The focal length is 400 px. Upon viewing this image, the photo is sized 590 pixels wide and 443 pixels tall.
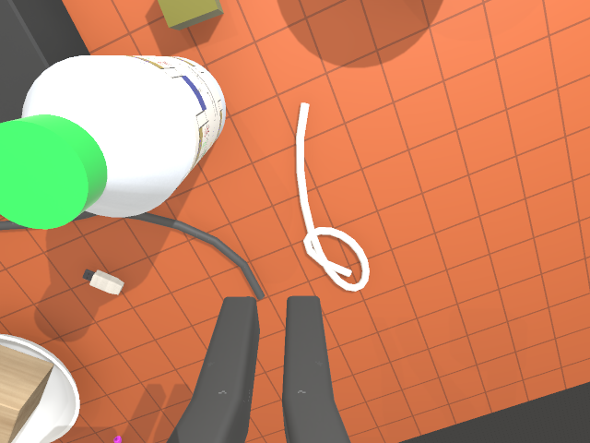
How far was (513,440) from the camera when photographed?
1.377 m

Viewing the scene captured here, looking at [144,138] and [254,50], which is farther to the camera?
[254,50]

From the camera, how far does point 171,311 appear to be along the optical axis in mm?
315

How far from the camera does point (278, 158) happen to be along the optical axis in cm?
27.1

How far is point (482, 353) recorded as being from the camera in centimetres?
33.9

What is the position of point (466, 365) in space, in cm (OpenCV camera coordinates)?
(14.7, 12.4, 34.3)

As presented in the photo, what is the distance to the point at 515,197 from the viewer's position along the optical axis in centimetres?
28.6

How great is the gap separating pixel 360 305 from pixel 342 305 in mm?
15

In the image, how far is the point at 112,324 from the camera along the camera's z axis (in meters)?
0.318

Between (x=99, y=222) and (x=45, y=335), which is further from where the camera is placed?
(x=45, y=335)

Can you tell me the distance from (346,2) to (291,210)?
135 mm

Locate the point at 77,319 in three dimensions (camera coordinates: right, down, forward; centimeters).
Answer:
(-17.1, 7.7, 31.5)

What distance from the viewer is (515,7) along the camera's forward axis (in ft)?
0.789

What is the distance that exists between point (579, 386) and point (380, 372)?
133.0cm

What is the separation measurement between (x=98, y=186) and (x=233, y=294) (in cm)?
20.6

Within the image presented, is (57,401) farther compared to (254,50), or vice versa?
(57,401)

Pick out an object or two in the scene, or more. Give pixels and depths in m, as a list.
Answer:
- bottle (109, 137): 0.125 m
- plug (103, 281): 0.294 m
- bowl (53, 400): 0.339 m

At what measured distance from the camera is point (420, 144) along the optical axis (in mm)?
270
